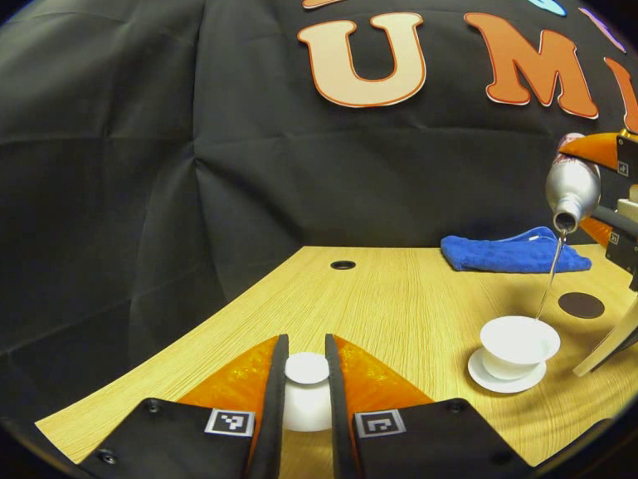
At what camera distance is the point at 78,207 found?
0.34 meters

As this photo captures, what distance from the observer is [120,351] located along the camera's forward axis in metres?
0.42

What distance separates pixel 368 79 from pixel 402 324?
619mm

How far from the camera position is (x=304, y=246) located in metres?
0.78

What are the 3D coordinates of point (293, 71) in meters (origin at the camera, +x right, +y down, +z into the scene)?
(-0.061, -0.505, 0.573)

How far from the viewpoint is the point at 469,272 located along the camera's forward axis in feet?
1.64

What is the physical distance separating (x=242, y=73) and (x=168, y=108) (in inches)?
9.36

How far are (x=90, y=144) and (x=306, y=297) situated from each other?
1.799ft

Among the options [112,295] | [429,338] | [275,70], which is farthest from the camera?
[275,70]

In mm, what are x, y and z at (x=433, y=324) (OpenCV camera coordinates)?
(163, 136, 335)

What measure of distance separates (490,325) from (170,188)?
2.322 ft

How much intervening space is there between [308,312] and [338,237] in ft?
1.22

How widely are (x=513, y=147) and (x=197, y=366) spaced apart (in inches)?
30.81

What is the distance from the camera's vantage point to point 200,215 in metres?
0.71

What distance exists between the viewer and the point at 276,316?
1.264 feet

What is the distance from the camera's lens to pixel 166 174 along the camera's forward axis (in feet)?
1.85

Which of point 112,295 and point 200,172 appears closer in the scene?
point 112,295

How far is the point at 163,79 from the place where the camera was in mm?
482

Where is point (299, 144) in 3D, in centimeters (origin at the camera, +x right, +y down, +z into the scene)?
(-5.0, -28.2, 65.6)

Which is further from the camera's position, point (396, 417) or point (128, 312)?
point (128, 312)

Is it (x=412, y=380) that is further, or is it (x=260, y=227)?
(x=260, y=227)

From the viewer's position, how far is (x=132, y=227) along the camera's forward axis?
1.565 feet

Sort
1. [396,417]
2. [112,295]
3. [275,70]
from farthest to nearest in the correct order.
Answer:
1. [275,70]
2. [112,295]
3. [396,417]
